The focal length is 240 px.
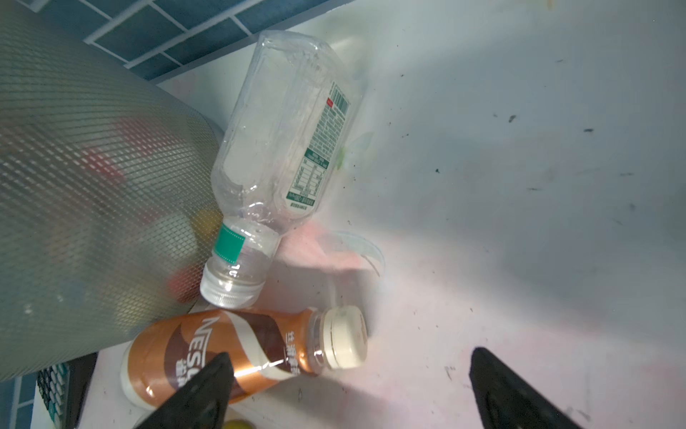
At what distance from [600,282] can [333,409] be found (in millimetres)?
169

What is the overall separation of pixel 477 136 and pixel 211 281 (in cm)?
18.9

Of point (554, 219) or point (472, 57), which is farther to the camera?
point (472, 57)

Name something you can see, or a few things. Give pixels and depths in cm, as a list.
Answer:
- brown bottle (237, 352): 14.2 cm
- bin wall (93, 186): 12.5 cm

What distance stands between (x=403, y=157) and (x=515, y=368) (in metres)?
0.128

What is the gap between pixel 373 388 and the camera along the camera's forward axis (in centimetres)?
15.6

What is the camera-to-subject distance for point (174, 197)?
0.536 ft

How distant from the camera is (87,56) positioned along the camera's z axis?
14.2 cm

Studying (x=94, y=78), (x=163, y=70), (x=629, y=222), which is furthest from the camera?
(x=163, y=70)

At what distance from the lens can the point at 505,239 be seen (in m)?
0.134

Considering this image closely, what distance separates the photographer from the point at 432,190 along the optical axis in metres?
0.152

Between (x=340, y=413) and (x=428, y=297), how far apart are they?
0.097 meters

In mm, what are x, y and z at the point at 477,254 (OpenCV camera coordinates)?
(74, 16, 139)

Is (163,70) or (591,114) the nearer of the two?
(591,114)

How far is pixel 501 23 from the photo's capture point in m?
0.146

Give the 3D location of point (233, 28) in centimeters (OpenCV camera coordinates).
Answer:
(-12.6, -20.0, 26.3)

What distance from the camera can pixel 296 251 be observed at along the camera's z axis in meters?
0.190

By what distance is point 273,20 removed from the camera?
25.1cm
